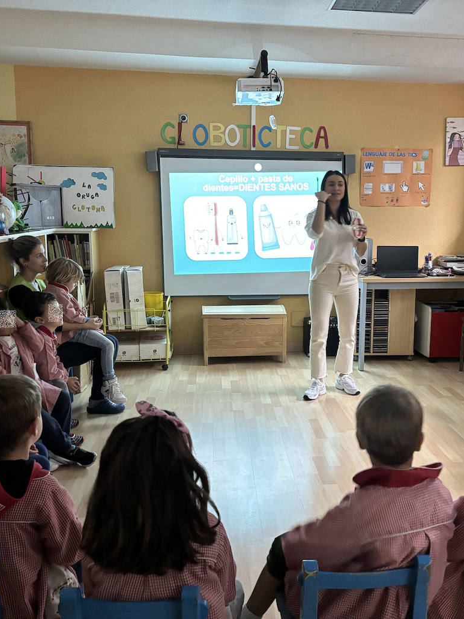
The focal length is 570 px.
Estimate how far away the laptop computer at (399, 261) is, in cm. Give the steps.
Endpoints: (375, 262), (417, 262)
True size: about 36.4 cm
Size in the image = 417 - 375 = 42 px
Distance from the camera = focal length * true size / size in the image = 570 * 36.4 / 42 = 494.0 cm
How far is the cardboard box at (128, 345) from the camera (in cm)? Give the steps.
Endpoints: (128, 332), (128, 361)
True size: about 24.4 cm
Size in the image = 361 - 332 = 29 px
Distance from the camera = focal length * true size / size in the image = 570 * 24.4 / 29 = 479.6 cm
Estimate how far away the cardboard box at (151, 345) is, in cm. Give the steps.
Endpoints: (153, 331), (153, 360)
True size: about 23.8 cm
Size in the image = 360 - 331 = 29 px
Distance from the camera = focal length * true size / size in the image = 570 * 23.8 / 29 = 467.8 cm
